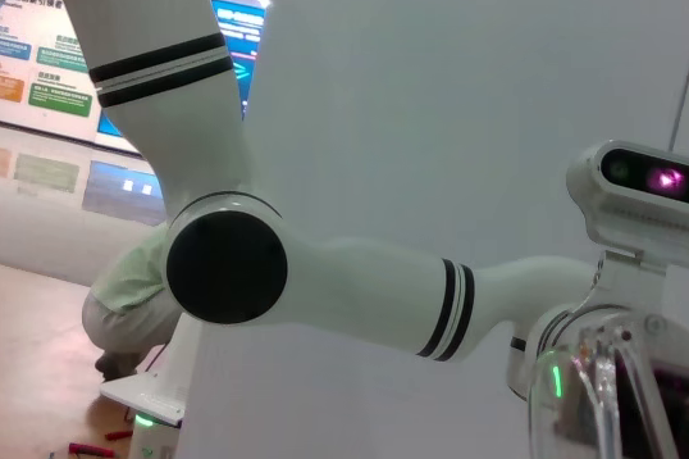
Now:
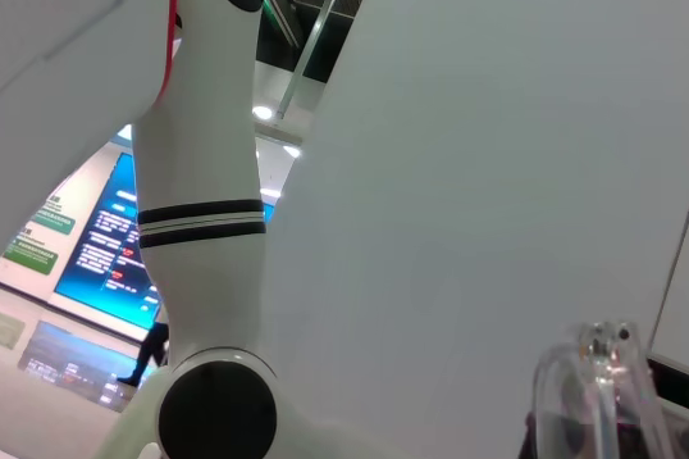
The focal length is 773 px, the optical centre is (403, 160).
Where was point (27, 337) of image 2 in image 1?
[84, 179]
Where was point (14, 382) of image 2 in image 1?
[83, 222]
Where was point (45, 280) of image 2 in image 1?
[86, 121]
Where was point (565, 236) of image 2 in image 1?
[578, 4]
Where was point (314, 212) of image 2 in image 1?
[306, 25]
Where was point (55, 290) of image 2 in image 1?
[98, 130]
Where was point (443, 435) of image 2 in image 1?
[476, 226]
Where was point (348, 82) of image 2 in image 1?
out of view
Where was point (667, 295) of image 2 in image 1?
out of view
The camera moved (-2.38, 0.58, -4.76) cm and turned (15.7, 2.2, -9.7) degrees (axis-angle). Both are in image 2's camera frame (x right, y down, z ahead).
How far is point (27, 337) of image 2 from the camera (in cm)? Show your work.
Same point in image 1: (84, 179)
Lens distortion: small
Corrected for the turn = (84, 179) rotated by (-15.7, -2.2, 9.7) degrees = (19, 338)
Disparity in x = 19 - 27 = -8 px, too small to triangulate
Estimated depth ≈ 445.2 cm
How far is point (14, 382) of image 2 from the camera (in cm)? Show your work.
Same point in image 1: (83, 222)
Lens distortion: small
Corrected for the turn = (83, 222) rotated by (-15.7, -2.2, 9.7) degrees = (5, 384)
Disparity in x = 5 - 14 = -9 px, too small to triangulate
Estimated depth ≈ 387.4 cm
